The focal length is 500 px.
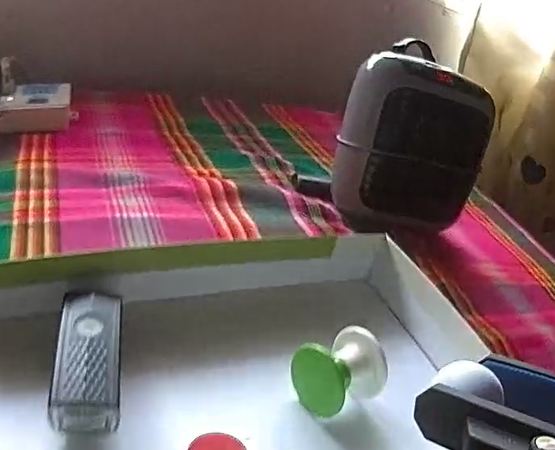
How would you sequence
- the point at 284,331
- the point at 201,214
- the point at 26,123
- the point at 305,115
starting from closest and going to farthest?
the point at 284,331, the point at 201,214, the point at 26,123, the point at 305,115

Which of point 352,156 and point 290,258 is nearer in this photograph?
point 290,258

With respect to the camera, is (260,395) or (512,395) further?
(260,395)

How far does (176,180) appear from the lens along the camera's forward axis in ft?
1.191

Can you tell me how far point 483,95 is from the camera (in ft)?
1.143

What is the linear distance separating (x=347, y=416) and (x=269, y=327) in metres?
0.062

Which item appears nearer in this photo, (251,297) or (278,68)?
(251,297)

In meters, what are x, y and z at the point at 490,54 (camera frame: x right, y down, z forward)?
(0.335, -0.284, 0.706)

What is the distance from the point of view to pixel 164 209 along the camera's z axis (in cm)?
32.5

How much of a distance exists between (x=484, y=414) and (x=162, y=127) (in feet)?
1.322

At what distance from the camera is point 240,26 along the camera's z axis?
594 millimetres

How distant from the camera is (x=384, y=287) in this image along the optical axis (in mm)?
296

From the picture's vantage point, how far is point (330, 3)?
0.627 m

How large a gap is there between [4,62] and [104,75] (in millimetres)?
151

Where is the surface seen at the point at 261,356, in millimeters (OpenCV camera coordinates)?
(-7, 62, 230)

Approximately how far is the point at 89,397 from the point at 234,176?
261 millimetres

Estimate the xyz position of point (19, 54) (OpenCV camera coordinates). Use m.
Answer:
(-0.283, -0.214, 0.496)

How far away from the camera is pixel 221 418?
19.3cm

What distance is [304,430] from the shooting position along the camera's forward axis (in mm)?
200

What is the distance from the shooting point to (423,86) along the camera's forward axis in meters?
0.331

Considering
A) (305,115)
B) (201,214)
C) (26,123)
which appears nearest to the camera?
(201,214)

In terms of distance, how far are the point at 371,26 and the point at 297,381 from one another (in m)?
0.595

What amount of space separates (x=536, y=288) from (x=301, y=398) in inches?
11.03
